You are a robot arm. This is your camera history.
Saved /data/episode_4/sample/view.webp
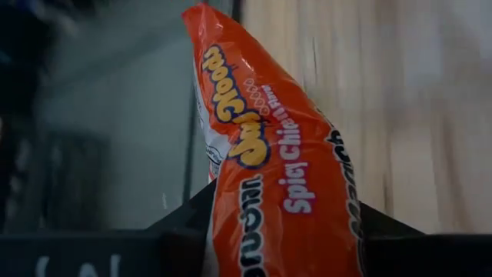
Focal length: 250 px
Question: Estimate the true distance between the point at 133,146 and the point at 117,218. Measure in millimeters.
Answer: 640mm.

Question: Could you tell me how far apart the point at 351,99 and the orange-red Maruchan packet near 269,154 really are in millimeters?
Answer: 326mm.

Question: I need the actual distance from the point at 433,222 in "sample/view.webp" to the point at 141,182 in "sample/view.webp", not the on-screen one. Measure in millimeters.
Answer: 2114mm.

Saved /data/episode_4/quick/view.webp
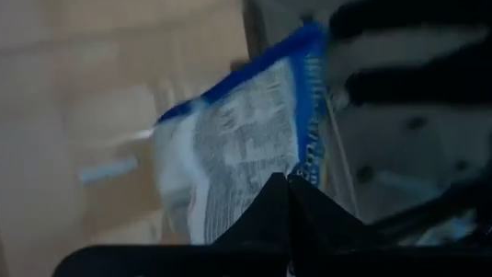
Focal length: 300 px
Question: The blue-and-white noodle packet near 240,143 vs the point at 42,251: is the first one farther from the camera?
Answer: Nope.

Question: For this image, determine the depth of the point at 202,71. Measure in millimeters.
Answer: 258mm.

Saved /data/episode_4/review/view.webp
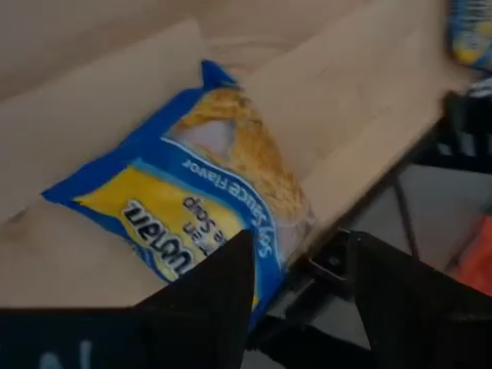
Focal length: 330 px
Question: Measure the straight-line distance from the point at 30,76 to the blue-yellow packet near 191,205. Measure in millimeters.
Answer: 99mm.

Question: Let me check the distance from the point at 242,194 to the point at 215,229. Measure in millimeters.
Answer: 25mm.

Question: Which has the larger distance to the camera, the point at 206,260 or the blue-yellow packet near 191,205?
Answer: The blue-yellow packet near 191,205.

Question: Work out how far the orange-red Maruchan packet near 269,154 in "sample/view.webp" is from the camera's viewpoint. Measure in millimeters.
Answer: 70mm.

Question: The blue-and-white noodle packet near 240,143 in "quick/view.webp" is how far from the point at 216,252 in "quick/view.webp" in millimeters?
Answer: 118mm.

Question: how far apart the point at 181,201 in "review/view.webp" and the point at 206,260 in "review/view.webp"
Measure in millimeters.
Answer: 101mm.

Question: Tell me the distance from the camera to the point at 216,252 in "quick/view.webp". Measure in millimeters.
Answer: 35mm.

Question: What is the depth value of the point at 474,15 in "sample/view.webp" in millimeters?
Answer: 292mm.

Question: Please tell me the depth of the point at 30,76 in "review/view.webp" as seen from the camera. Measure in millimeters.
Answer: 169mm.

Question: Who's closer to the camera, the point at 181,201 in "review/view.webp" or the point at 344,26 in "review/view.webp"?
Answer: The point at 181,201 in "review/view.webp".

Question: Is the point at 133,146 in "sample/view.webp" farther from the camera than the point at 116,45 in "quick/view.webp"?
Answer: Yep.

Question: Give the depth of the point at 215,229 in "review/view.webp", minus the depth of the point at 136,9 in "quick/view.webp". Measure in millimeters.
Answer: -54mm.

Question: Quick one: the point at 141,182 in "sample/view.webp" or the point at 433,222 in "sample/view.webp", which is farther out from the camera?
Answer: The point at 141,182 in "sample/view.webp".

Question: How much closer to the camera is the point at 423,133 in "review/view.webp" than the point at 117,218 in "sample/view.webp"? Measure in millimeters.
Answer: 1811mm.

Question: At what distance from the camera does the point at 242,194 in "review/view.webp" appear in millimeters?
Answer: 194mm.

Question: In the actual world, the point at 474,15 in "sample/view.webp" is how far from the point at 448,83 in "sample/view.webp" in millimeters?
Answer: 85mm.

